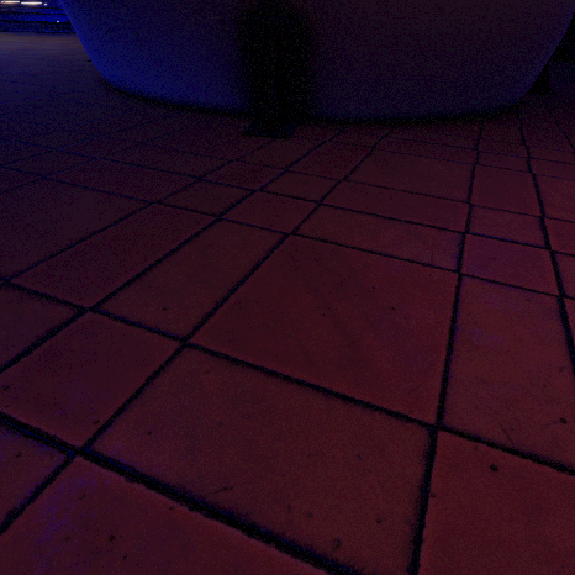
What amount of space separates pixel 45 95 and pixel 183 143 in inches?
104

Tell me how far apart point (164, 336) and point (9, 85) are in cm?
558

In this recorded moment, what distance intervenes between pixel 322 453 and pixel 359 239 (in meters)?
1.21

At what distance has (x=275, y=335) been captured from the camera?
149 centimetres

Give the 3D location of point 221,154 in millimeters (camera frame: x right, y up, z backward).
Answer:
(-515, 1078, -3158)

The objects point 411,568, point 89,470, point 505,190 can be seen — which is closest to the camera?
point 411,568

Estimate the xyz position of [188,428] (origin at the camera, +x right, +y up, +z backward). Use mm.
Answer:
(-272, -392, -1193)

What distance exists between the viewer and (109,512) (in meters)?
1.02

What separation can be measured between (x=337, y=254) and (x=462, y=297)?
0.62m

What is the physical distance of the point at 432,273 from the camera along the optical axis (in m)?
1.80

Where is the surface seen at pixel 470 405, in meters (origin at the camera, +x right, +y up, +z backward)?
(0.58, -0.36, -1.22)

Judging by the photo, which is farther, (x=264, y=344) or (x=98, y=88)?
(x=98, y=88)

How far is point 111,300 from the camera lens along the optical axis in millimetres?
1667

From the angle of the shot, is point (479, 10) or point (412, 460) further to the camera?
point (479, 10)

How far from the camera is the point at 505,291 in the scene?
1.68 m

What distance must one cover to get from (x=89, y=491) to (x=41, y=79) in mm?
6434

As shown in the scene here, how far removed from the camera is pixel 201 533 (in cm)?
98

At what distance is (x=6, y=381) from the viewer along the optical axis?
4.42 ft

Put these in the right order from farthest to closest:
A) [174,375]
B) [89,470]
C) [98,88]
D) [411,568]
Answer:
1. [98,88]
2. [174,375]
3. [89,470]
4. [411,568]

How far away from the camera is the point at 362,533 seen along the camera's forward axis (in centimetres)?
96

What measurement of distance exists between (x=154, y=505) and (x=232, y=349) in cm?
52

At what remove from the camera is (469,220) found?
2251 millimetres

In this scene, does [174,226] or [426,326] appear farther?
[174,226]
